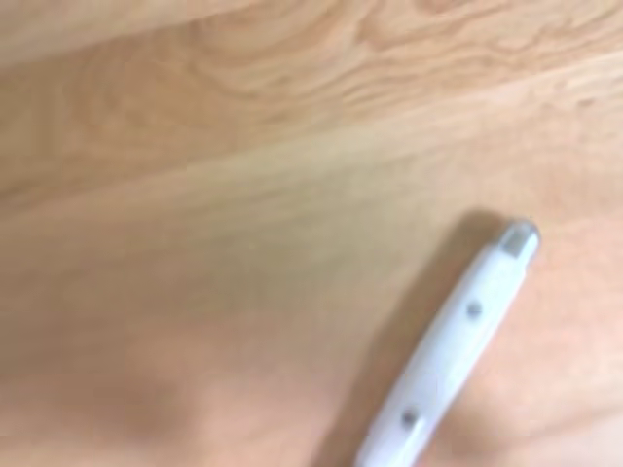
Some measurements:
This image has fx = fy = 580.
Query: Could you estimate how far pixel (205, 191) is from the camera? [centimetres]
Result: 20.6
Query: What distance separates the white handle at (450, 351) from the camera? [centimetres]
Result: 18.1
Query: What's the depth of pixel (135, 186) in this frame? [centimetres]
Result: 20.6
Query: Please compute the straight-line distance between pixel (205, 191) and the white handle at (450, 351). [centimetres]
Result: 9.9
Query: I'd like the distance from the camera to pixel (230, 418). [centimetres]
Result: 19.0
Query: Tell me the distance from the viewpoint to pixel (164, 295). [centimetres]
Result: 19.9
